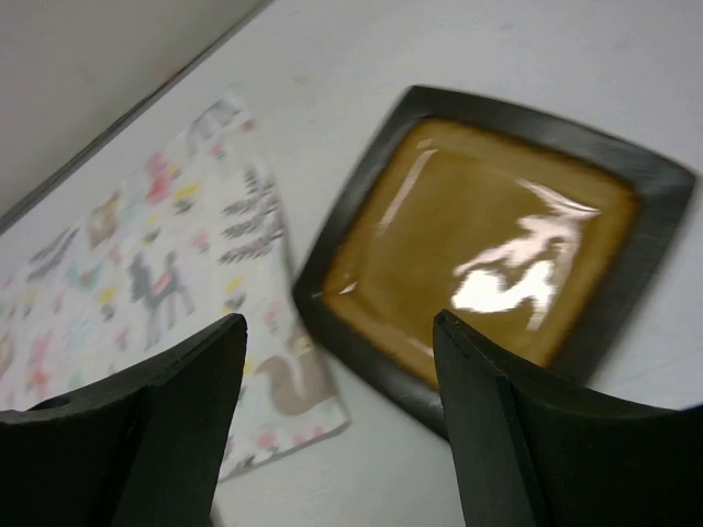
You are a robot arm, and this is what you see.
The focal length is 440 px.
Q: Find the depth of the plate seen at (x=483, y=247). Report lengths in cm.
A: 27.7 centimeters
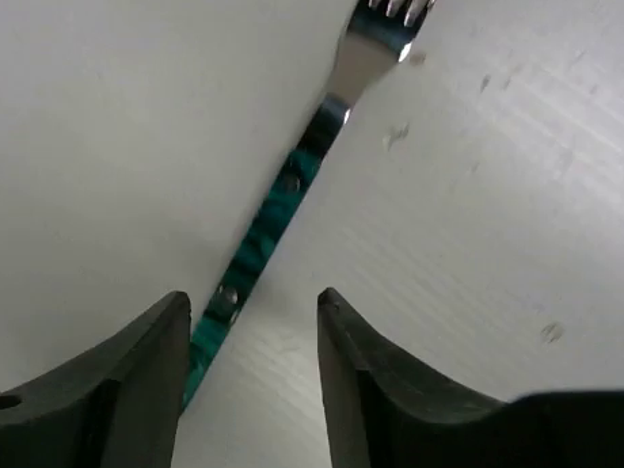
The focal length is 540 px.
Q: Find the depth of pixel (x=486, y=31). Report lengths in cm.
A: 18.1 centimeters
